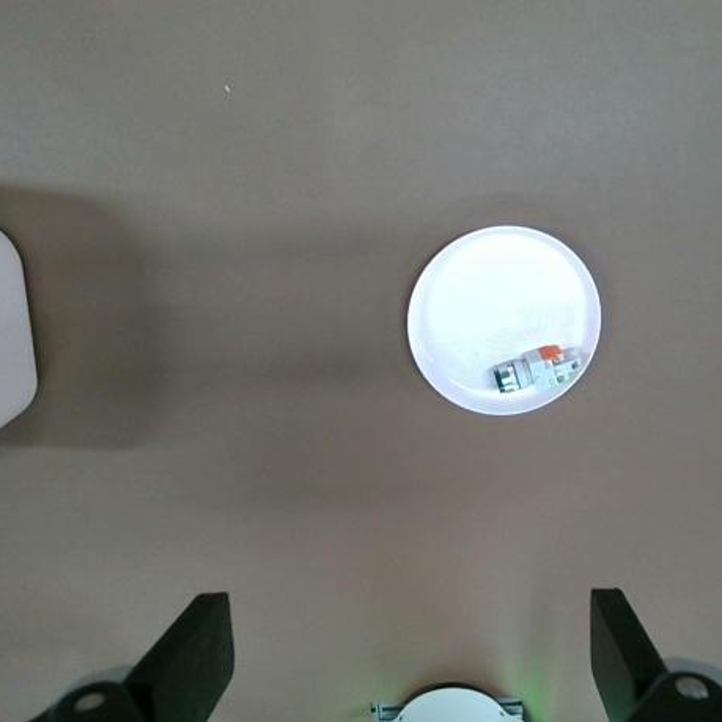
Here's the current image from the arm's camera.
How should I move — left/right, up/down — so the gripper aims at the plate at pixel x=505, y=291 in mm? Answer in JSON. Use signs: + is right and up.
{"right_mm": 66, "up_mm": 95}
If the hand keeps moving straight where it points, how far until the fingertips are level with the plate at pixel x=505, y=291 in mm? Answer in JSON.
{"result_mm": 434}
